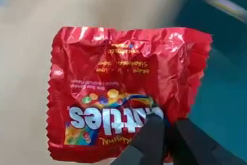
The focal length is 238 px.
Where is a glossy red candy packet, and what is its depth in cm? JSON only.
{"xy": [123, 98], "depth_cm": 10.5}
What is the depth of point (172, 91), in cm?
10.3
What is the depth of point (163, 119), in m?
0.100
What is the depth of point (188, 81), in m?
0.103
